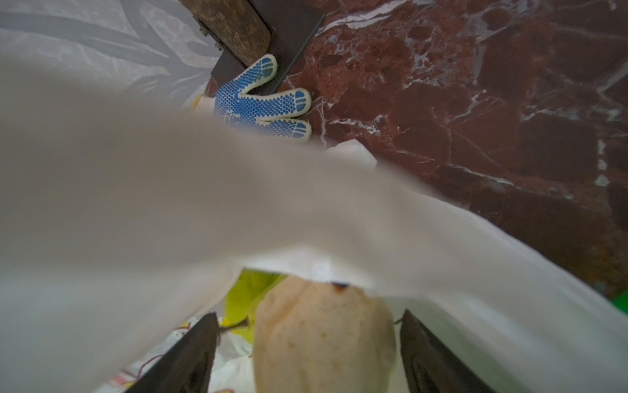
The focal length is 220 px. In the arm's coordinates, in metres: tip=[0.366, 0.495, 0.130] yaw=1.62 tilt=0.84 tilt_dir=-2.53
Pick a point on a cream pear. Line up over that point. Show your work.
Cream pear: pixel (322, 340)
Spot straight below the gripper: (308, 323)
Gap right in the picture ≈ 0.007 m
Gap up in the picture ≈ -0.004 m
Picture right, in the arm's axes = (cos(yaw), sin(yaw)) = (cos(1.62), sin(1.62)) = (-0.049, 0.999)
Picture up, in the arm's axes = (-sin(yaw), cos(yaw)) = (-0.999, -0.049)
Move = gap right × picture right + gap up × picture up = 0.007 × (-0.049, 0.999) + (-0.004) × (-0.999, -0.049) = (0.004, 0.007) m
Goal = tip + move = (0.366, 0.495) + (0.004, 0.007) = (0.370, 0.502) m
Distance to move = √(0.004² + 0.007²) = 0.008 m
Lined up before moving (within 0.02 m)? 0.008 < 0.02, so yes
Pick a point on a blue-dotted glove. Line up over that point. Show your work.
Blue-dotted glove: pixel (258, 102)
Spot straight below the gripper: (308, 323)
Gap right in the picture ≈ -0.130 m
Gap up in the picture ≈ 0.201 m
Picture right, in the arm's axes = (cos(yaw), sin(yaw)) = (cos(1.62), sin(1.62)) = (-0.049, 0.999)
Picture up, in the arm's axes = (-sin(yaw), cos(yaw)) = (-0.999, -0.049)
Move = gap right × picture right + gap up × picture up = -0.130 × (-0.049, 0.999) + 0.201 × (-0.999, -0.049) = (-0.194, -0.140) m
Goal = tip + move = (0.366, 0.495) + (-0.194, -0.140) = (0.172, 0.355) m
Distance to move = √((-0.194)² + (-0.140)²) = 0.239 m
Lined up before moving (within 0.02 m)? 0.239 ≥ 0.02, so no
